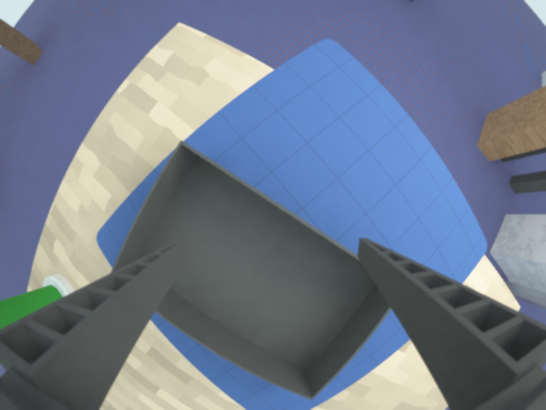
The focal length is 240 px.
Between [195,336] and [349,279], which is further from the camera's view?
[349,279]

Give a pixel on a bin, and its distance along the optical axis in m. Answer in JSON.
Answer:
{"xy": [255, 277], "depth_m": 0.250}

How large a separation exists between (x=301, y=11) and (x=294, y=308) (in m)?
1.36

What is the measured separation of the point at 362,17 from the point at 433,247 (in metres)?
1.33

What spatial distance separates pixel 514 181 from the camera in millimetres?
862

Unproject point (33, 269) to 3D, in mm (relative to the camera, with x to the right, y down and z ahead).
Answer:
(-439, 118, 262)

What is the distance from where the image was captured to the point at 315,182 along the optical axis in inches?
9.99

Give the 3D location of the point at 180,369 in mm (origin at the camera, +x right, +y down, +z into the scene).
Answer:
(-127, 225, 252)

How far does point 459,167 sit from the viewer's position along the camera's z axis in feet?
3.03

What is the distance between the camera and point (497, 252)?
0.84 meters

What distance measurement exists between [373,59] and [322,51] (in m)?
0.97

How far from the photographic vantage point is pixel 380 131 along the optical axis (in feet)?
0.83

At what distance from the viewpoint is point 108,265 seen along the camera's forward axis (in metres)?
0.26

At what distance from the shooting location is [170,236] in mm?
253

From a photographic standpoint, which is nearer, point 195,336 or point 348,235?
point 195,336

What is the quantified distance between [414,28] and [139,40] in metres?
1.61

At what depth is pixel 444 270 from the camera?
247 mm
